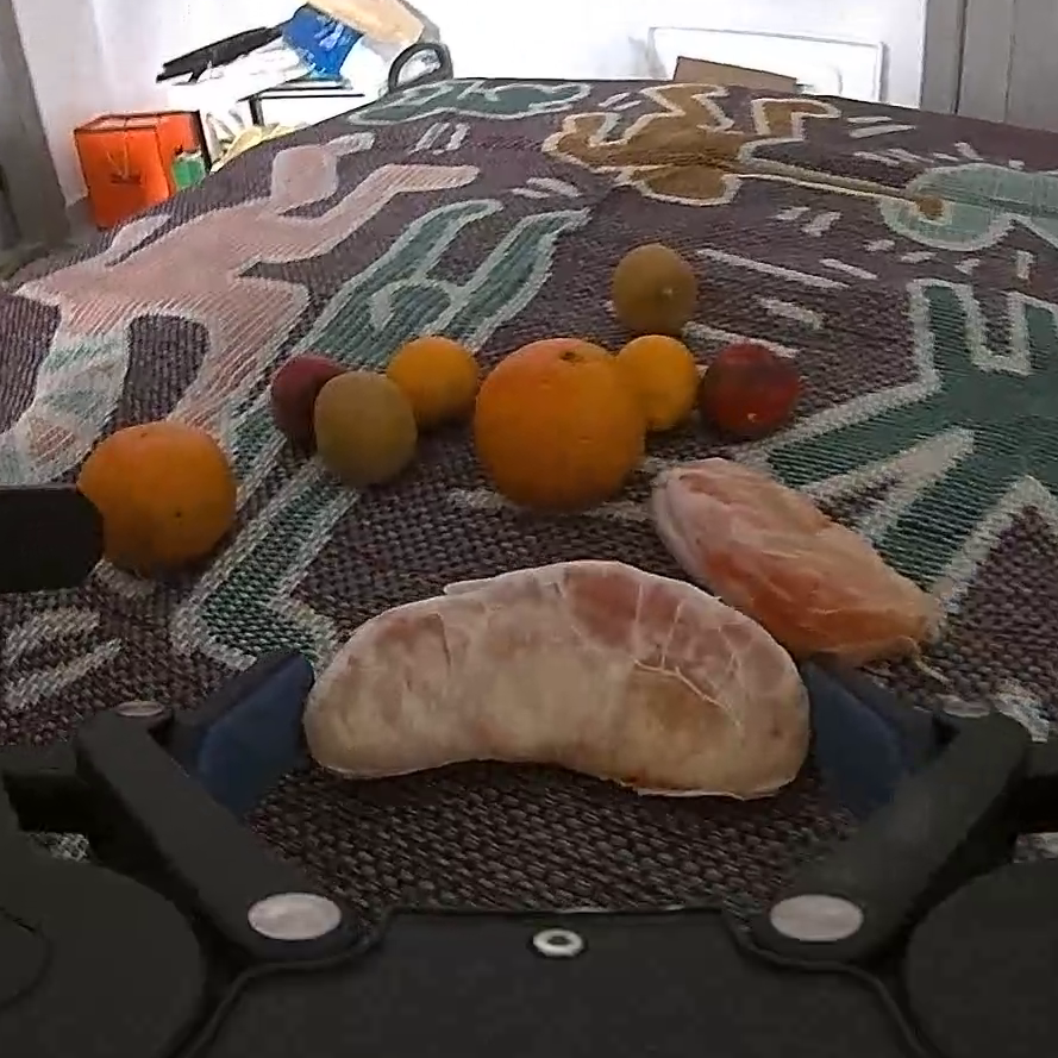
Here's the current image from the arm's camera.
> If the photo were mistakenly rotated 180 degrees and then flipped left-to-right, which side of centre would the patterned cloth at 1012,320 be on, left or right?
right
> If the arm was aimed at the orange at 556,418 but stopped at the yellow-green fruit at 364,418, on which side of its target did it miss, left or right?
left
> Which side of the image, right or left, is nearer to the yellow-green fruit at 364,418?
left
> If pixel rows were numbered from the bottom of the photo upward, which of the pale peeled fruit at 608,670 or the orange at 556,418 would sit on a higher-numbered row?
the orange
